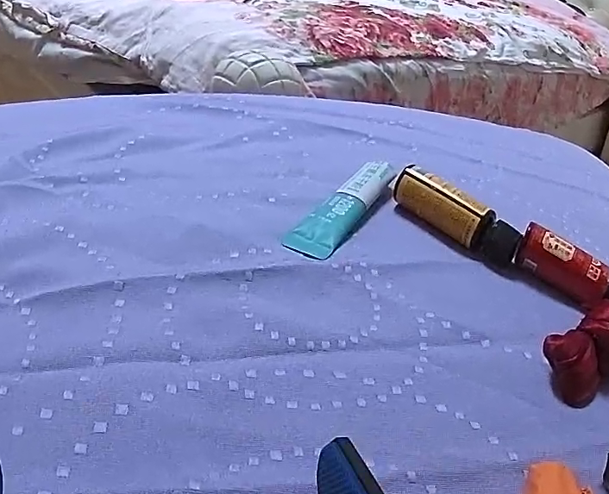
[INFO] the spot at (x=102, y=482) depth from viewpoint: 131 millimeters
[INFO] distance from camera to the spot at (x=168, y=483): 136 millimeters
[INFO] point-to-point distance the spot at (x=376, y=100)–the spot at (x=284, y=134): 344 millimeters
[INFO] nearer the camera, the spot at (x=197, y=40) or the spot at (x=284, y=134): the spot at (x=284, y=134)
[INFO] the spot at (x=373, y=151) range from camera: 344 millimeters
